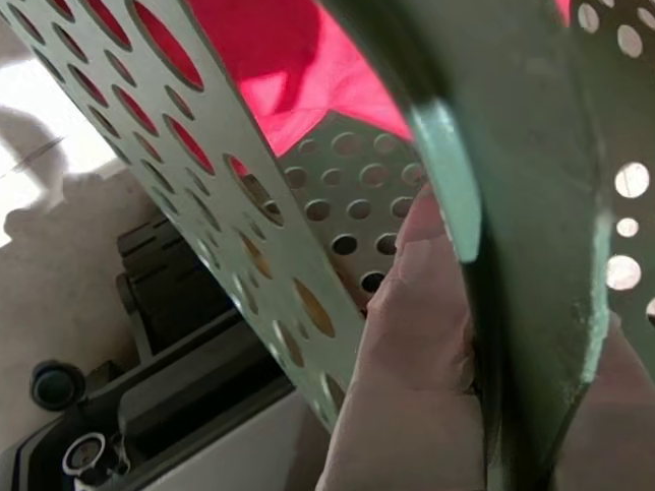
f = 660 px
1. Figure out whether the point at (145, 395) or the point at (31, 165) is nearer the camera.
the point at (145, 395)
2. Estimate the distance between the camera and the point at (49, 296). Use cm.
about 54.5 centimetres
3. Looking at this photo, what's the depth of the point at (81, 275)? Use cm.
about 54.9 centimetres
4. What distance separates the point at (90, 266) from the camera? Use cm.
about 54.9 centimetres
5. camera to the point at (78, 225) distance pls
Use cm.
about 53.2 centimetres
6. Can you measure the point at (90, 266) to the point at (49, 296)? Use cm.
about 3.7 centimetres
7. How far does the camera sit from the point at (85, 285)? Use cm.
about 55.5 centimetres
